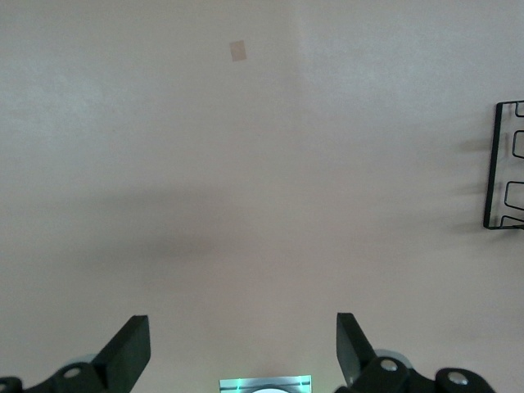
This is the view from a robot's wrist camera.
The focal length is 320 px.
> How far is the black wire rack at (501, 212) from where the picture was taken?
~57.9 cm
